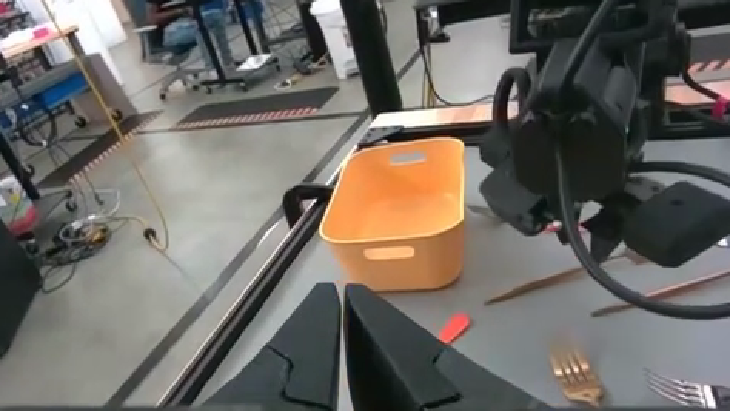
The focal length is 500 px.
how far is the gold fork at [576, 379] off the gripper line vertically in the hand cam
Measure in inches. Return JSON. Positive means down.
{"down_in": 7.3}
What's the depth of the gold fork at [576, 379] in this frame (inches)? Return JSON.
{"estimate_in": 14.6}
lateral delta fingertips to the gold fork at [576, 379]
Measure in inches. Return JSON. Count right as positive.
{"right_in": 7.9}
